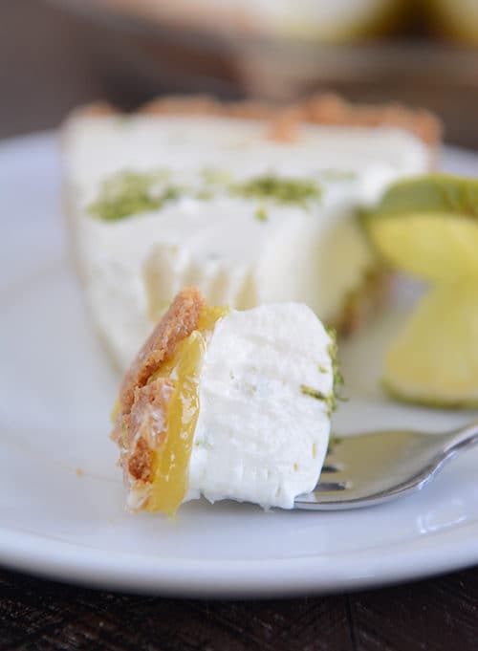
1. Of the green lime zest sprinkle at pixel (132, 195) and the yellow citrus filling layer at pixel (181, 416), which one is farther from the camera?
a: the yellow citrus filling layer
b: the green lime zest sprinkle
b
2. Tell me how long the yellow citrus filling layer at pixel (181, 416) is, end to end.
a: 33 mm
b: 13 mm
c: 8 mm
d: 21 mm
a
